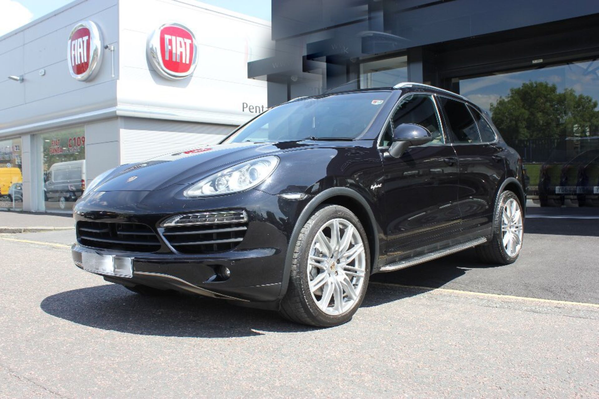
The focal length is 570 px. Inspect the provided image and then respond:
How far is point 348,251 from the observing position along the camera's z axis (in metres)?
3.77

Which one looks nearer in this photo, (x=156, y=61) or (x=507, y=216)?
(x=507, y=216)

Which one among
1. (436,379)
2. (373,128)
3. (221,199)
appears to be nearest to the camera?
(436,379)

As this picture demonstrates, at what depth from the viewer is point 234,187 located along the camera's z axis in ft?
11.0

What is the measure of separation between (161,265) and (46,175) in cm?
2000

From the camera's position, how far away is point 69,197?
64.7ft

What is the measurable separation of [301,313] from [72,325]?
5.05ft

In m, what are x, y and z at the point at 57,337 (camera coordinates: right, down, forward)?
(-1.48, 0.85, 3.45)

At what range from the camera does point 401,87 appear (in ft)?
15.6

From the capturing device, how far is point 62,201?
20.1 metres

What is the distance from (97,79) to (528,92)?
43.7 ft

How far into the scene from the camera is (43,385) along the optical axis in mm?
2682

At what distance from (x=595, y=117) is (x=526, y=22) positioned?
344 centimetres

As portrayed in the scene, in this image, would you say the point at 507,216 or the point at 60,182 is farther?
the point at 60,182

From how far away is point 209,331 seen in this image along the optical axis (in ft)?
11.6

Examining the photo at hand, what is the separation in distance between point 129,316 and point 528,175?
396 inches

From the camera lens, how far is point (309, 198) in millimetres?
3510

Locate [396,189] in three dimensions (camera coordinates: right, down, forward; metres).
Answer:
(0.71, -0.08, 4.17)

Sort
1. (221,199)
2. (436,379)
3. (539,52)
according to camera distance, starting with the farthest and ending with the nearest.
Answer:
1. (539,52)
2. (221,199)
3. (436,379)

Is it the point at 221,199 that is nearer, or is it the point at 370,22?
the point at 221,199

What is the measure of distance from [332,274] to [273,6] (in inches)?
449

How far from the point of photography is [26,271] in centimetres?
612

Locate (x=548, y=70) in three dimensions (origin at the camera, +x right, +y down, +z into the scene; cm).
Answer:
(521, -270, 1180)
